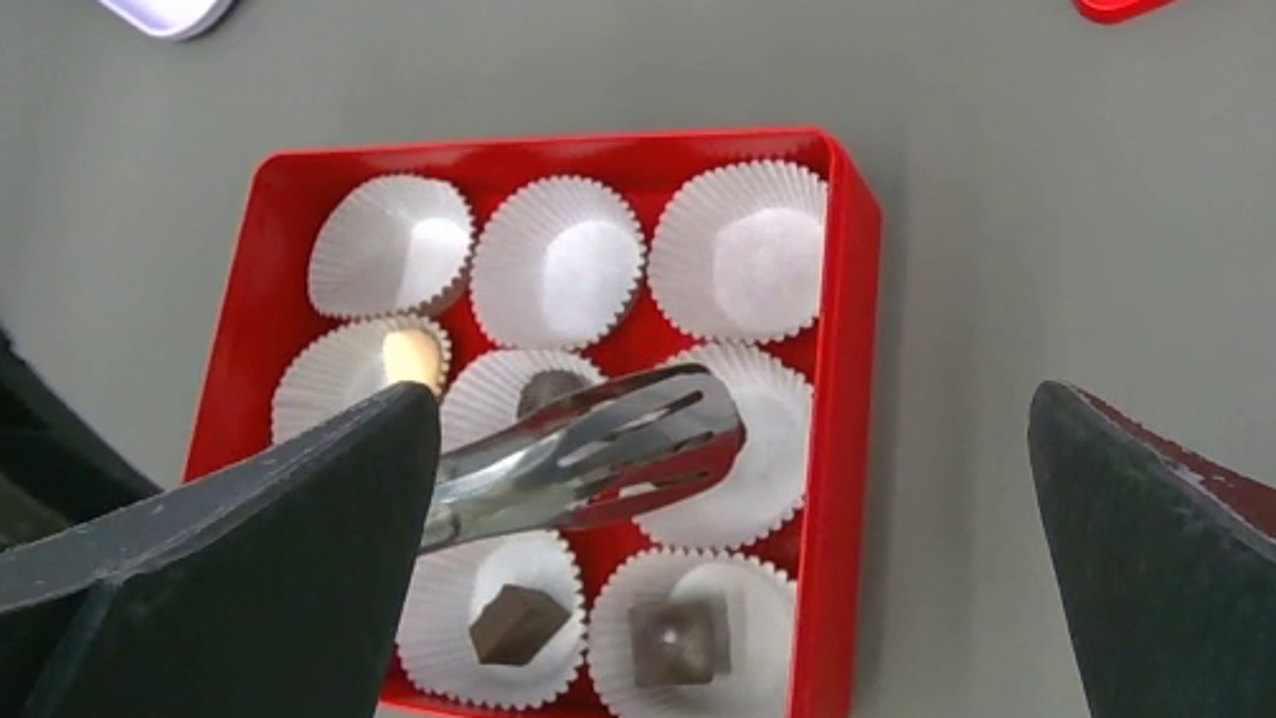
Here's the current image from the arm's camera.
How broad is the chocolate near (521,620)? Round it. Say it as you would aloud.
Three centimetres.

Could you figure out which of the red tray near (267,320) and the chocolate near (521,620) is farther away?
The red tray.

